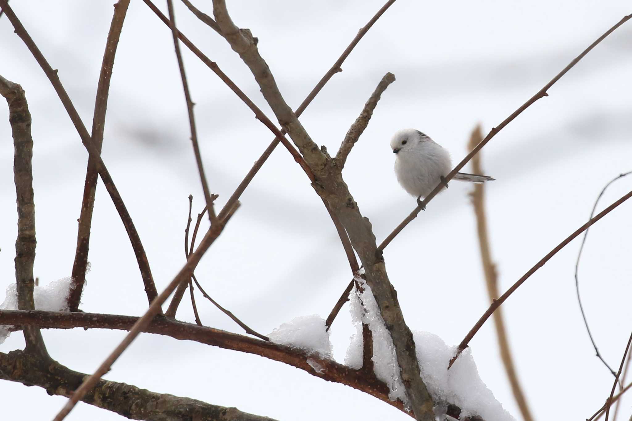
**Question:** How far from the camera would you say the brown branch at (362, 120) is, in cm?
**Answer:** 85.1 centimetres.

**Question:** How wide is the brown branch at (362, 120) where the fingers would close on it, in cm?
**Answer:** 1.1 centimetres.

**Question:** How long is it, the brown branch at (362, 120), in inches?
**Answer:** 3.7 inches.

